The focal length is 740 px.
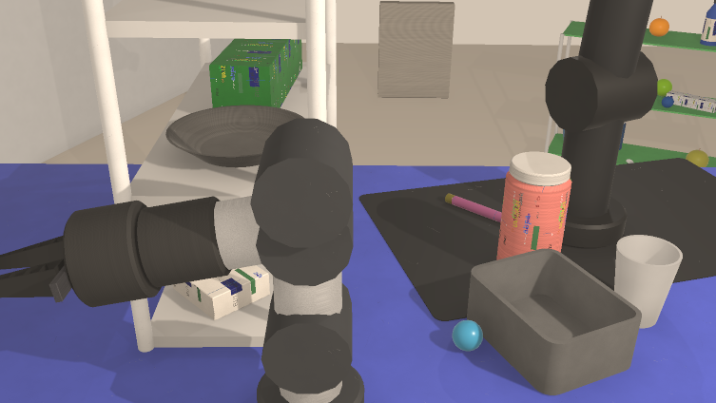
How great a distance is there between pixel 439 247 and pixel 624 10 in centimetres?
36.4

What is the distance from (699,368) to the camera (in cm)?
75.3

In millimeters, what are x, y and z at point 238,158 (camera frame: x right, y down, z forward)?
(-118, -42, 727)

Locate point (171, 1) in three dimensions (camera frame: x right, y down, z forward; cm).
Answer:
(-17.4, -18.7, 69.7)

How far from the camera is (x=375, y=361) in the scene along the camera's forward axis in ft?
2.49

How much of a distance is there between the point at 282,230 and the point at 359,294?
33.3cm

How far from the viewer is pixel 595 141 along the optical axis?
923mm

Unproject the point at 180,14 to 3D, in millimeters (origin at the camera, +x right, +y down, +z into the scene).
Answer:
(-155, -163, 649)

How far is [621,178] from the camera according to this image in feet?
3.83

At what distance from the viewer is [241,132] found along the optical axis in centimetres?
83.6

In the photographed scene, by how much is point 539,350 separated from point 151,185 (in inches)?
16.02

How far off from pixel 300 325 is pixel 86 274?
6.78 inches

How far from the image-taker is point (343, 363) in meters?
0.61

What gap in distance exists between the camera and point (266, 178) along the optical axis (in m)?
0.54

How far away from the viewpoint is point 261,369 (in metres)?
0.75

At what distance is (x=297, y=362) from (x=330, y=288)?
0.228 ft

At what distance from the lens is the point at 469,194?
3.643 feet

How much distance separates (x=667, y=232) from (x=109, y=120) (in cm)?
74.6
